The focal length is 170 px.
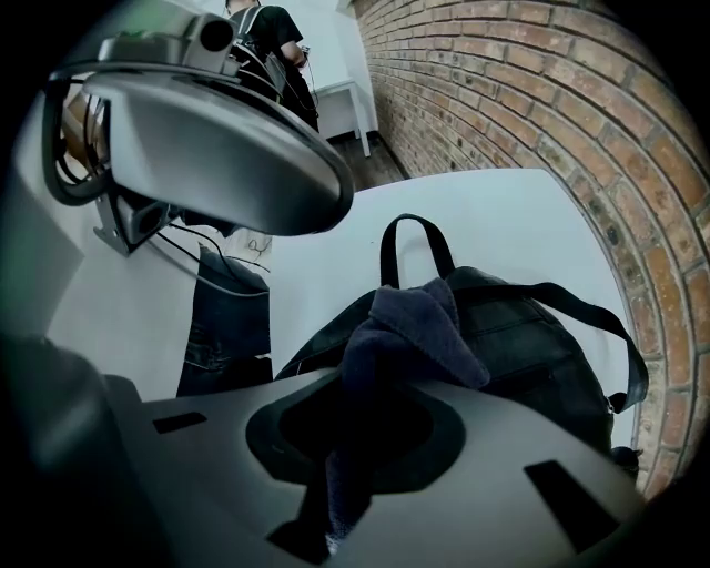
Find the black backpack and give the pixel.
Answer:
(534,344)

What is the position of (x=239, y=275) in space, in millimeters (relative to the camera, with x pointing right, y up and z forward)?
(-198, 15, 244)

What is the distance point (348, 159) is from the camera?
5.203 ft

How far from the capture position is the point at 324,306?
21.2 centimetres

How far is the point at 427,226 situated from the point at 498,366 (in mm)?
154

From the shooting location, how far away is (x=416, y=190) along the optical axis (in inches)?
9.75

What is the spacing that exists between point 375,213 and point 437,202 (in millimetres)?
100

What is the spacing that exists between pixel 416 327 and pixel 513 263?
19.3 cm

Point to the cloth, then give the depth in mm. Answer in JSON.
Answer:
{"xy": [417, 327], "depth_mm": 101}

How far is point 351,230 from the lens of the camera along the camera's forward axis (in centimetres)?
24.5

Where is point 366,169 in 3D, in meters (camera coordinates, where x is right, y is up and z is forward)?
(0.086, 1.137, 1.454)

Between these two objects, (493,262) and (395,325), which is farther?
(493,262)

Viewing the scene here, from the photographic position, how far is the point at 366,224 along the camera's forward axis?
243 millimetres

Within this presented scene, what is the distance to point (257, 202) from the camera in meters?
0.04

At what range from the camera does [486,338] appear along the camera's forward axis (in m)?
0.12

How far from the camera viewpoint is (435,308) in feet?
0.34

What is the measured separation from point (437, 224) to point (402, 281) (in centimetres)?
10.2

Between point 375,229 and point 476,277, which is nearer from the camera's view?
point 476,277

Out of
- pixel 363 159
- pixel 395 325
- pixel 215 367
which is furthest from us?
pixel 363 159
